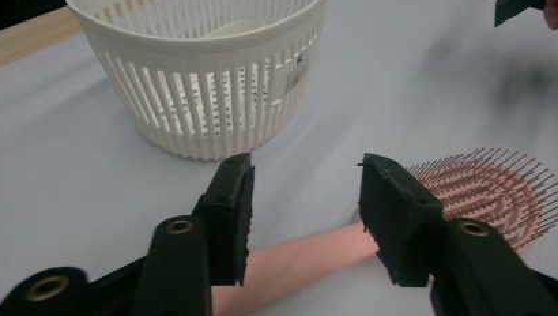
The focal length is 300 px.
### Depth estimate for the handle at column 300, row 258, please.
Estimated at 6.2 in.

### Give an estimate of the distance between the spot at column 433, row 130 and the handle at column 300, row 258.
About 7.1 in.

### Work out which of the spot at column 234, row 274 and the basket at column 204, row 70 is closer to the camera.
The spot at column 234, row 274 is closest.

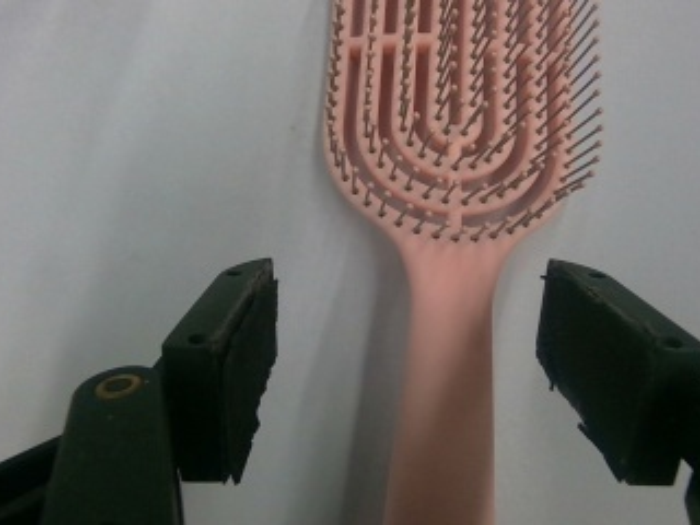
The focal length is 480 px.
### Depth estimate for the handle at column 442, row 383, please.
Estimated at 4.4 in.

### Give an estimate of the distance between the spot at column 394, row 447 and the handle at column 442, row 383.
About 0.8 in.

### Work out which of the spot at column 423, row 488 and the spot at column 309, row 232 is closer to the camera.
The spot at column 423, row 488 is closest.

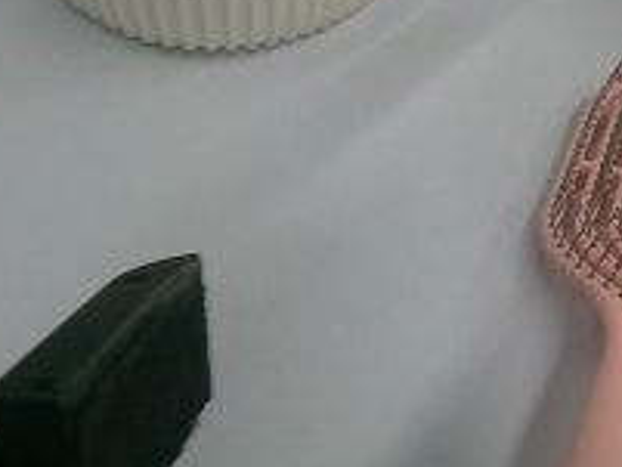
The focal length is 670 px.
### Depth estimate for the spot at column 32, row 44, please.
Estimated at 10.0 in.

### Give an estimate of the distance between the spot at column 295, row 29 and the spot at column 465, row 282.
About 4.5 in.

### Work out which of the spot at column 295, row 29 and the spot at column 369, row 415 is closer to the camera.
The spot at column 369, row 415 is closest.

